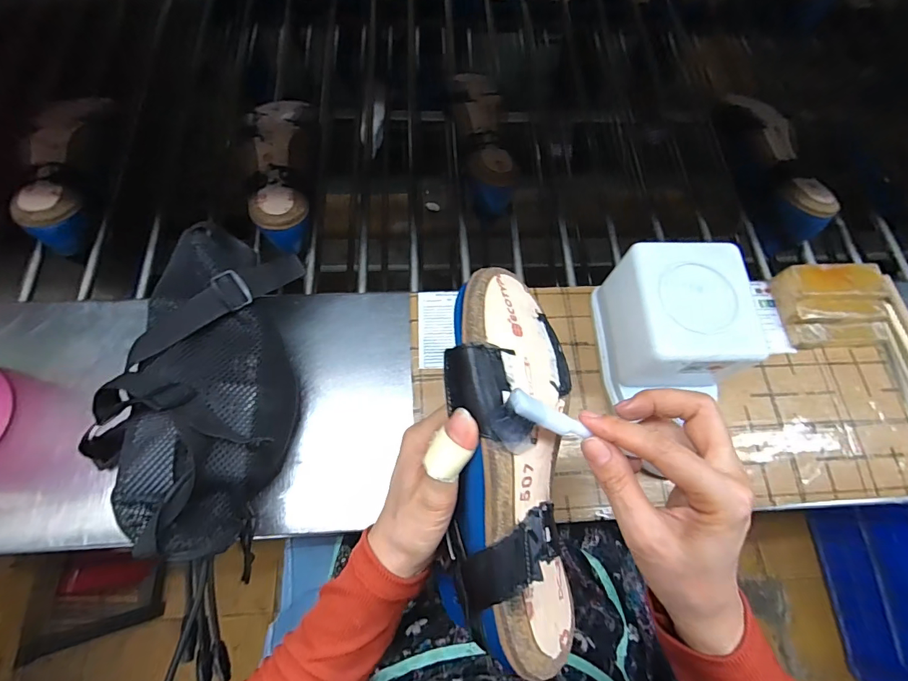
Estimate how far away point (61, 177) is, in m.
0.481
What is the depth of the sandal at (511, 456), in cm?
25.1
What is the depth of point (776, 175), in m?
0.537
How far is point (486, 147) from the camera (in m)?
0.533
